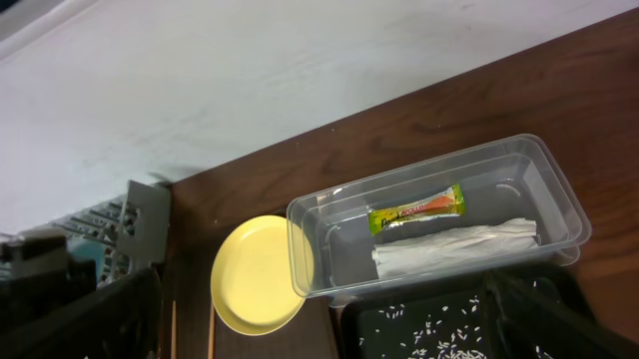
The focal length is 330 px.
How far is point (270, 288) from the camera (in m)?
0.517
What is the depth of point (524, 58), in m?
0.518
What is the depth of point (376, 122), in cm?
57.7
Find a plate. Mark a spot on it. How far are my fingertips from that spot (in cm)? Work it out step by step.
Where the fingertips would meet: at (315, 296), depth ≈ 9.5 cm
Plate: at (258, 303), depth ≈ 51.4 cm
Forward = object depth - fingertip depth = 51.4 - 9.5 = 41.9 cm
Right of the fingertips ≈ -9.3 cm
Down from the fingertips ≈ 16.5 cm
Total distance = √(forward² + right² + down²) = √(41.9² + (-9.3)² + 16.5²) = 46.0 cm
